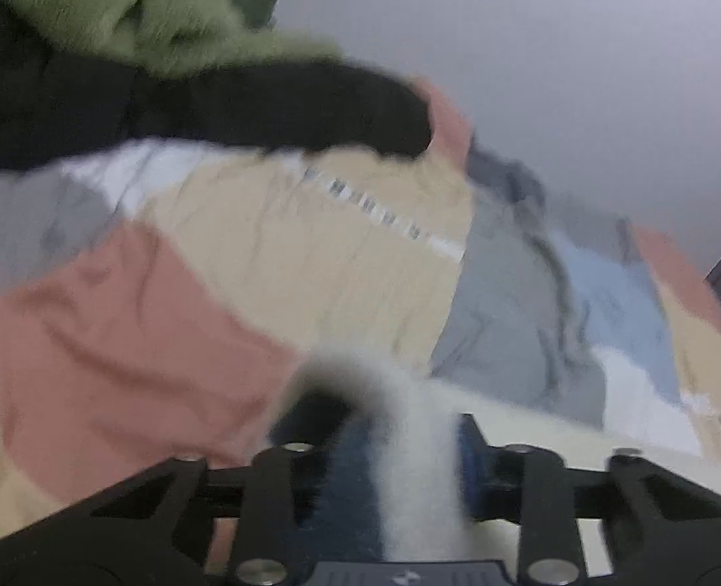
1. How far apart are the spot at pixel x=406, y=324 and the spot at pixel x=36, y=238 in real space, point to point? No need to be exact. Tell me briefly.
From the spot at pixel x=406, y=324 to the spot at pixel x=36, y=238 it is 11 inches.
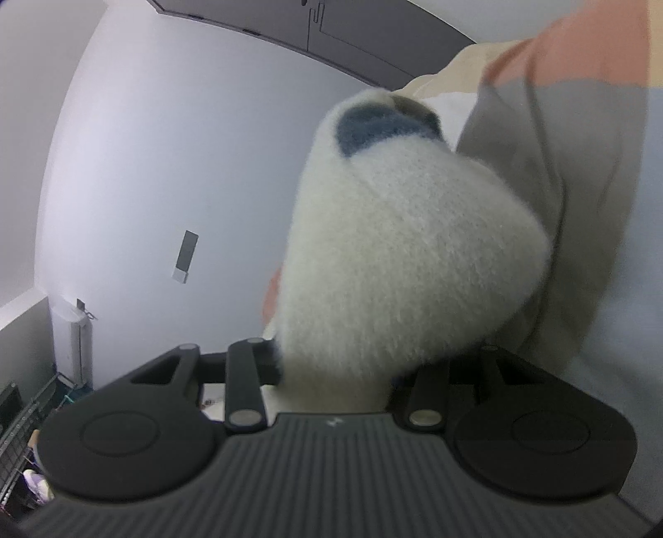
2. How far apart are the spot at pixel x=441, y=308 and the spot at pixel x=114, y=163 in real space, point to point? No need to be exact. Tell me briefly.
From the spot at pixel x=441, y=308 to the spot at pixel x=114, y=163 it is 86 inches.
